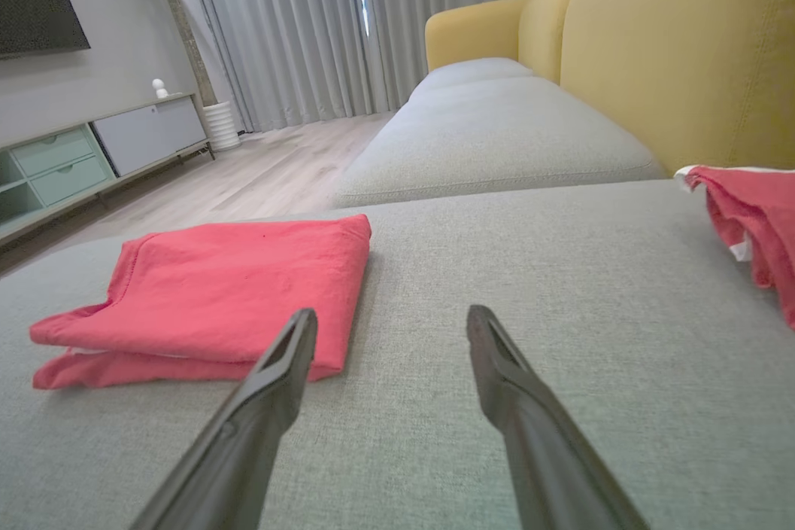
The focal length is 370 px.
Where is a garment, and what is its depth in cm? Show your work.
Position in the image: (219, 289)
Opposite edges: (57, 314), (359, 296)
Size in pixels = √((359 − 57)² + (314 − 296)²) = 303 px
True size ≈ 21.2 cm
Distance = focal length × true size / size in pixels = 370 × 21.2 / 303 = 25.9 cm
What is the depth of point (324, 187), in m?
1.83
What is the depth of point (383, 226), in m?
0.37
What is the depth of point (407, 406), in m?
0.19
